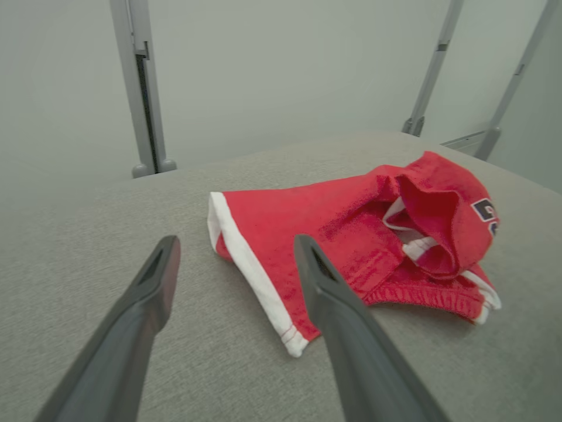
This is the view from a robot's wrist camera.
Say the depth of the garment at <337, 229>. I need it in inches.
10.0
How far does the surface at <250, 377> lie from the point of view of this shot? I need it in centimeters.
18.1
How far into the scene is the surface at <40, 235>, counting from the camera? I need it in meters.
0.266
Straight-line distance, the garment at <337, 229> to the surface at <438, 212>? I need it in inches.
3.0
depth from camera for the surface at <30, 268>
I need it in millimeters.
226
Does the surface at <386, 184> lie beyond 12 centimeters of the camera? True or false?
true
